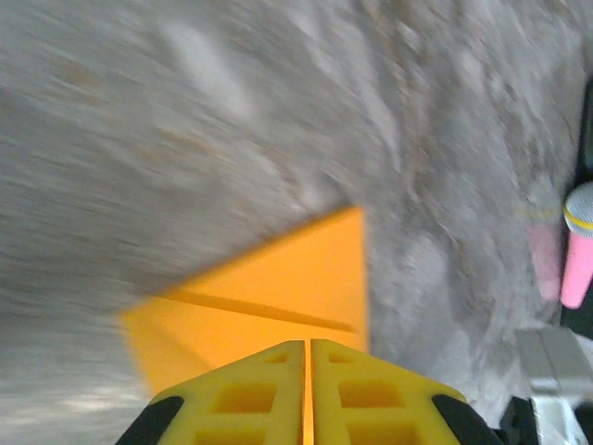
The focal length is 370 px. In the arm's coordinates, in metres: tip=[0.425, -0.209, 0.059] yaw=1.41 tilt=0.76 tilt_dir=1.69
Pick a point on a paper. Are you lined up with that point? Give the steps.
Paper: pixel (270, 287)
Going straight down, the gripper lands at: (225, 305)
Offset right in the image ~ 0.018 m
Offset up in the image ~ 0.001 m
Image right, in the arm's axes = (cos(yaw), sin(yaw)) = (cos(1.41), sin(1.41)) = (0.160, 0.987)
Image up, in the arm's axes = (-sin(yaw), cos(yaw)) = (-0.987, 0.160)
Move = offset right * image right + offset up * image up = 0.018 * (0.160, 0.987) + 0.001 * (-0.987, 0.160) = (0.002, 0.018) m
Target = tip + move = (0.425, -0.209) + (0.002, 0.018) = (0.427, -0.191) m
Distance to move = sqrt(0.002**2 + 0.018**2) = 0.018 m
Lined up (within 0.02 m)? 0.018 < 0.02, so yes
